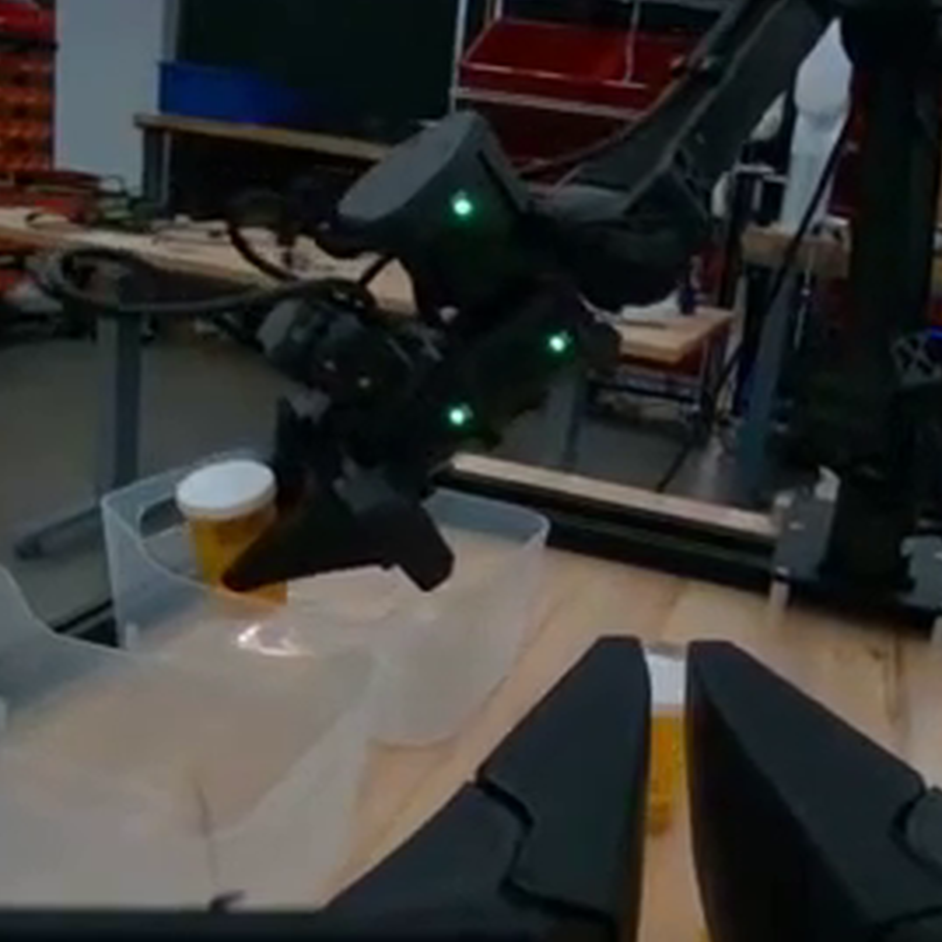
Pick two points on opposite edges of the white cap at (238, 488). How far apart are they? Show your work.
Real size ≈ 4.4 cm
Opposite edges: (180, 488), (274, 488)
Size in the image = 274 − 180 = 94 px
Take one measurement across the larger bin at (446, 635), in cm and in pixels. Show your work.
Real size ≈ 21.1 cm
Opposite edges: (112, 588), (530, 628)
Size in the image = √((530 − 112)² + (628 − 588)²) = 420 px
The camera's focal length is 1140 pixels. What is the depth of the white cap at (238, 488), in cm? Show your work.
Distance = focal length × real size / size in the image = 1140 × 4.4 / 94 = 53.4 cm
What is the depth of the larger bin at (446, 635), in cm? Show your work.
Distance = focal length × real size / size in the image = 1140 × 21.1 / 420 = 57.3 cm
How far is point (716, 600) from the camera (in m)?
0.755
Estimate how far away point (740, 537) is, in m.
0.821
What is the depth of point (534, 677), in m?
0.607
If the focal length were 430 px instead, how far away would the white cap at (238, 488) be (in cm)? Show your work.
Distance = focal length × real size / size in the image = 430 × 4.4 / 94 = 20.1 cm
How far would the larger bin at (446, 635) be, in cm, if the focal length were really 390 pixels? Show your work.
Distance = focal length × real size / size in the image = 390 × 21.1 / 420 = 19.6 cm
